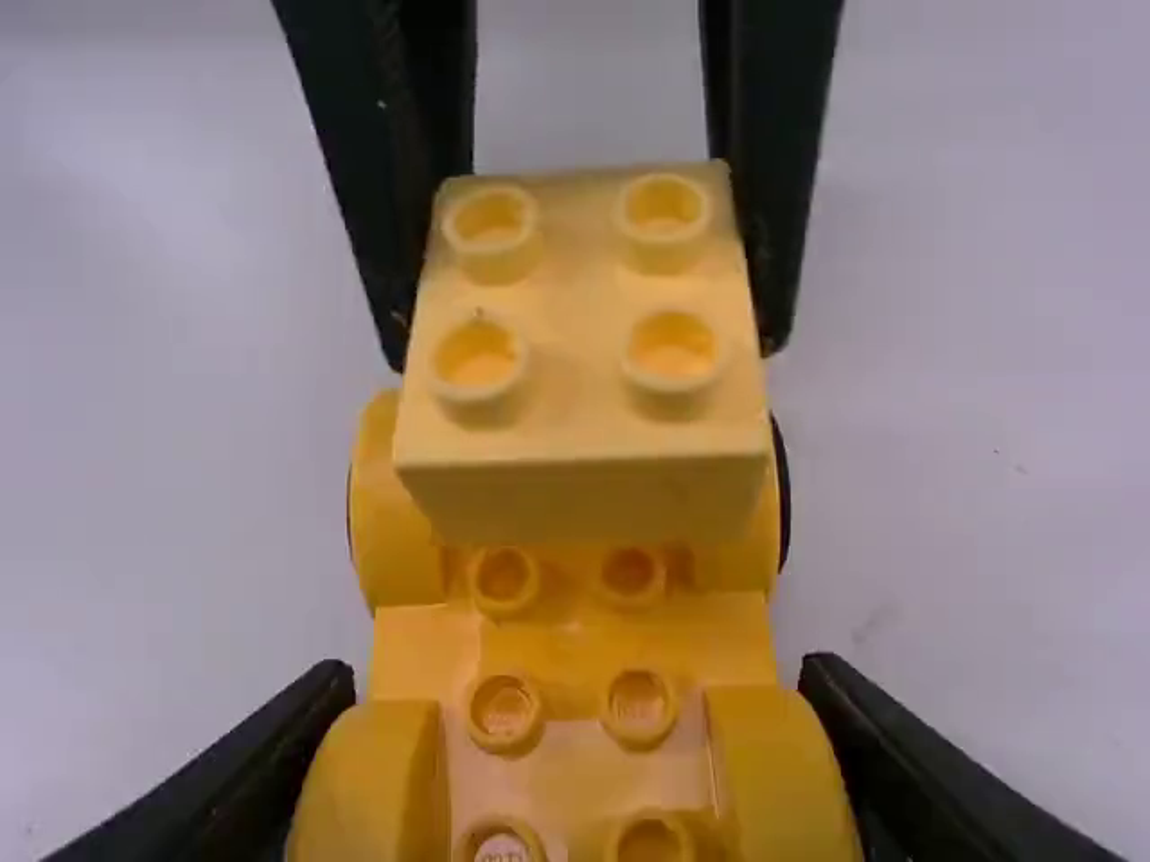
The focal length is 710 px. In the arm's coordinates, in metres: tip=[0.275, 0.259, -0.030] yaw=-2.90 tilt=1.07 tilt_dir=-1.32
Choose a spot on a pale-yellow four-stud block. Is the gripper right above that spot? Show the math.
Pale-yellow four-stud block: at (579, 494)
Going straight down, the gripper lands at: (582, 697)
Error right in the picture ≈ 0.001 m
Error up in the picture ≈ 0.007 m
Picture right, in the arm's axes = (cos(yaw), sin(yaw)) = (cos(-2.90), sin(-2.90)) = (-0.971, -0.239)
Picture up, in the arm's axes = (-sin(yaw), cos(yaw)) = (0.239, -0.971)
Move = error right × picture right + error up × picture up = 0.001 × (-0.971, -0.239) + 0.007 × (0.239, -0.971) = (0.001, -0.007) m
Goal = tip + move = (0.275, 0.259) + (0.001, -0.007) = (0.276, 0.252) m
Distance to move = √(0.001² + (-0.007)²) = 0.007 m
Lined up (within 0.02 m)? 0.007 < 0.02, so yes
